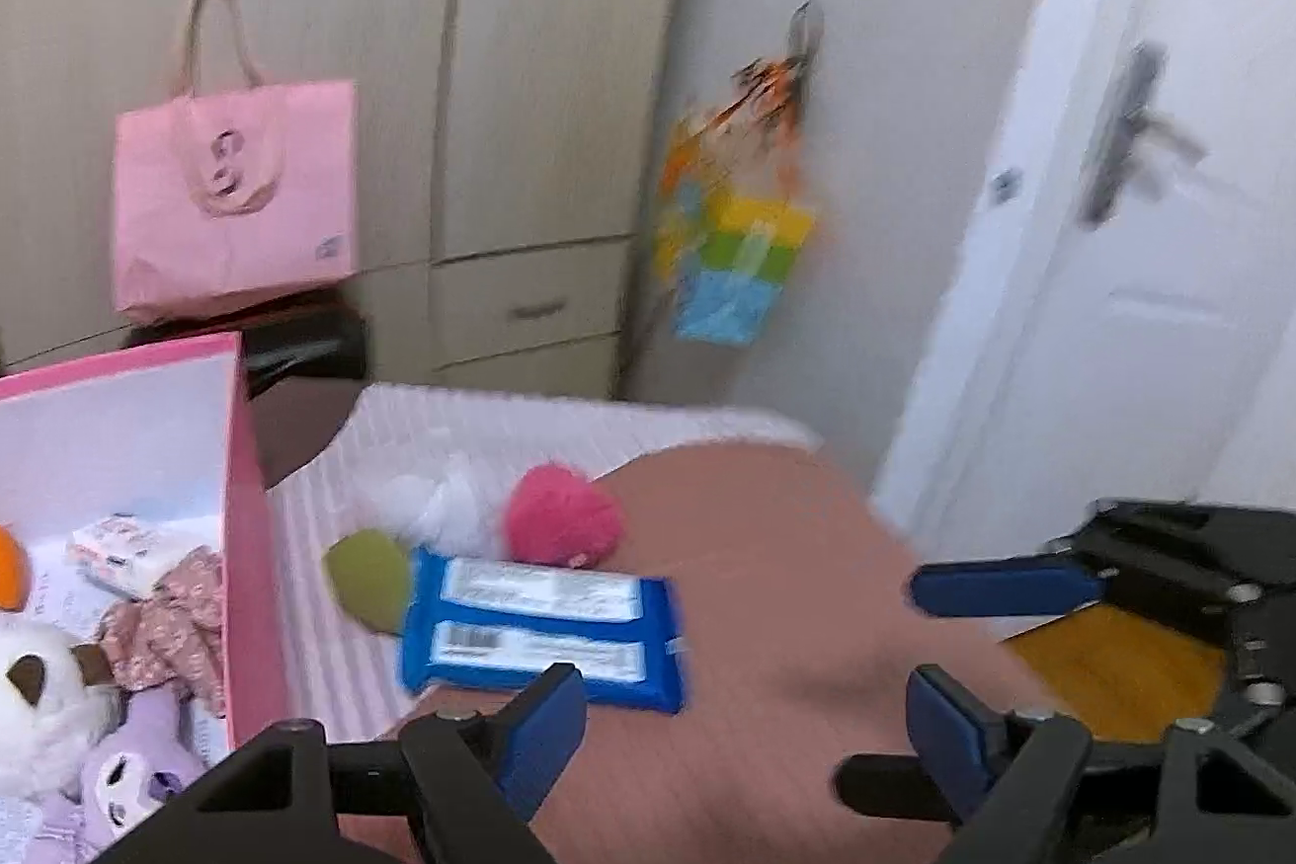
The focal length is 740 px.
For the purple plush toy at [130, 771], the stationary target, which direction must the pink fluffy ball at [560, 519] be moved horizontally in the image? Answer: left
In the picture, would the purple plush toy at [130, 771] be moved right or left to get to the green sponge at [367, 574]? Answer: right
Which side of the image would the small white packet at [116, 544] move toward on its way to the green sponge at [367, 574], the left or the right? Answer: right
